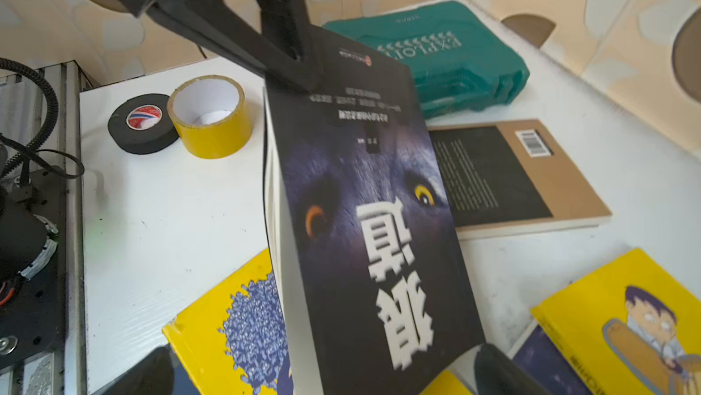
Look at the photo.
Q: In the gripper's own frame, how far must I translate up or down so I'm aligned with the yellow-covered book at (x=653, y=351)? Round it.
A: down by 12 centimeters
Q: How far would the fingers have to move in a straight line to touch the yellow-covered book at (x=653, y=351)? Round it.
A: 30 centimeters
